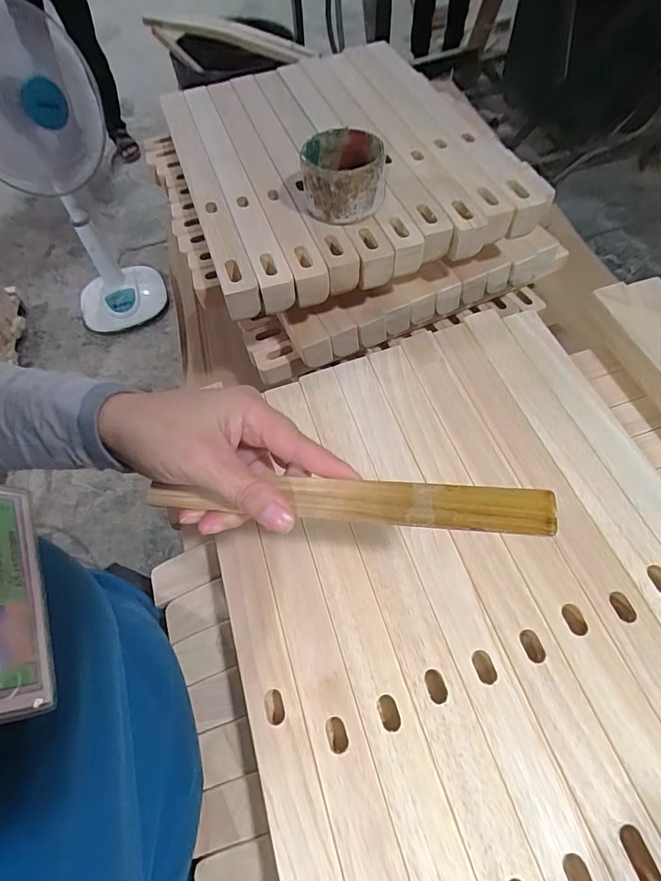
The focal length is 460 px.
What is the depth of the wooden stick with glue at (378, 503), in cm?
23.6
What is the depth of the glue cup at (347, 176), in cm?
46.0
